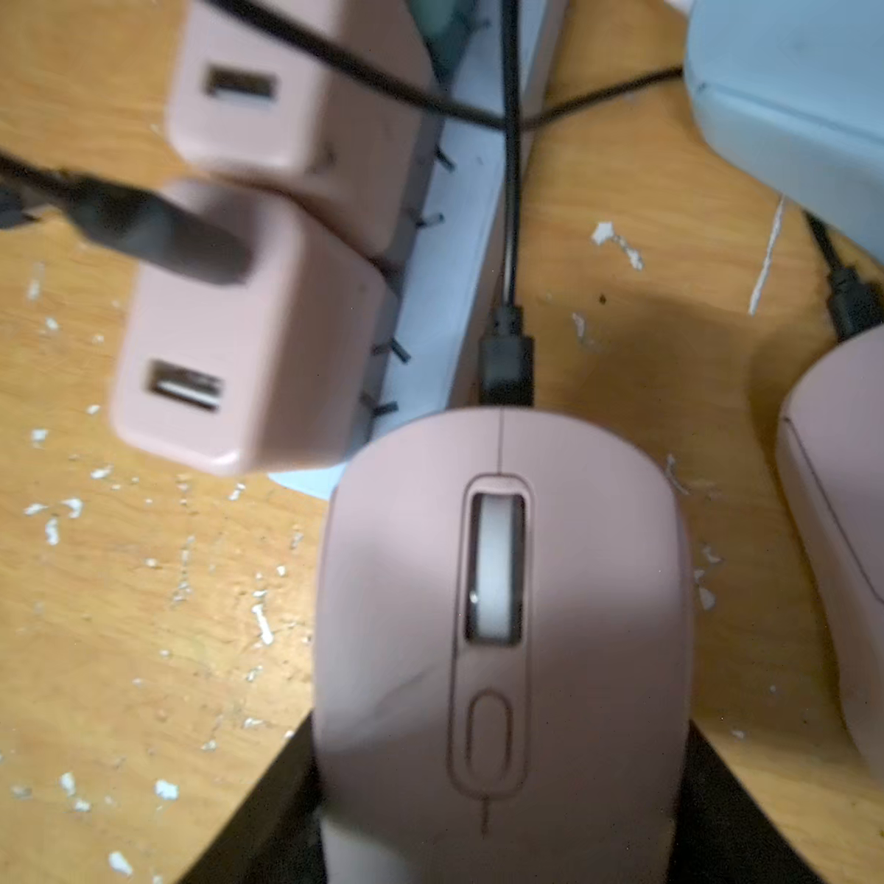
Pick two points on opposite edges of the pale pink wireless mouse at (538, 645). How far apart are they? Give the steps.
Actual size ~ 5.2 cm
Opposite edges: (315, 645), (691, 645)
Size in pixels = 691 - 315 = 376 px
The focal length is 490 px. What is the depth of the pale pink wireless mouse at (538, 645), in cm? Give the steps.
Distance from the camera = focal length * actual size / size in pixels = 490 * 5.2 / 376 = 6.8 cm
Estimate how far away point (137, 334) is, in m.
0.07
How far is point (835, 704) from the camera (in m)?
0.12
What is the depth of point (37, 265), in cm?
16.7
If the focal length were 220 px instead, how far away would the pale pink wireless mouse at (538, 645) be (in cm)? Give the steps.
Distance from the camera = focal length * actual size / size in pixels = 220 * 5.2 / 376 = 3.0 cm
